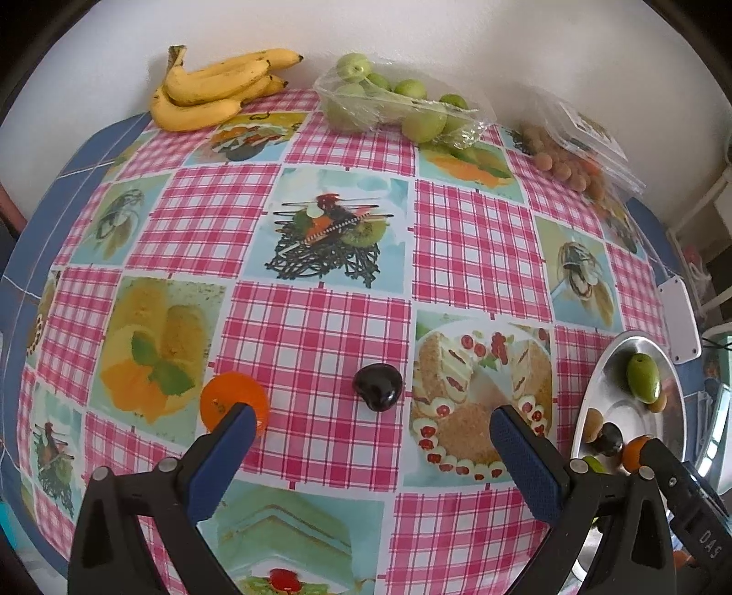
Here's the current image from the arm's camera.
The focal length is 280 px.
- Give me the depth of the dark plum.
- ~145 mm
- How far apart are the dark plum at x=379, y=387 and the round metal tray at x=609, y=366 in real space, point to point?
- ~207 mm
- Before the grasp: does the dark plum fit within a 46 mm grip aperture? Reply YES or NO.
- YES
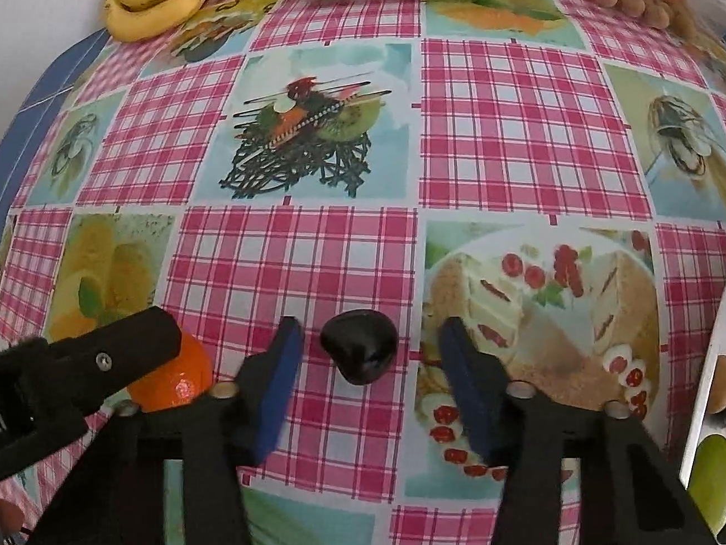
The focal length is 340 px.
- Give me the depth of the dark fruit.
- ~107 mm
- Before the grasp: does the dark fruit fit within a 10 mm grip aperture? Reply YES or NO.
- NO
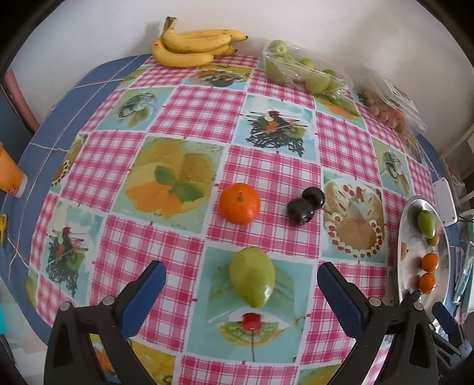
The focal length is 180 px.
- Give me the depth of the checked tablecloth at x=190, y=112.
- ~237 mm
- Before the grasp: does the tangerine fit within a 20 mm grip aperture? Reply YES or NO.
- NO
